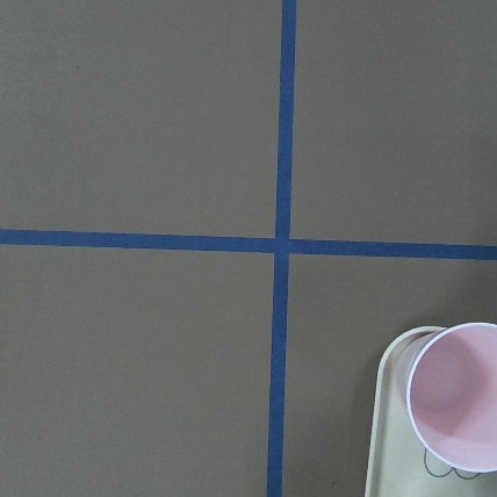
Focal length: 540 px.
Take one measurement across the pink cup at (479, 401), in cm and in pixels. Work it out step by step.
Real span ~ 7.9 cm
Edges: (479, 323), (479, 473)
Span in the image = 473 - 323 = 150 px
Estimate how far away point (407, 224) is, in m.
0.370
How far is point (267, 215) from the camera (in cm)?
36.6
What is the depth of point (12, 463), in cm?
34.7
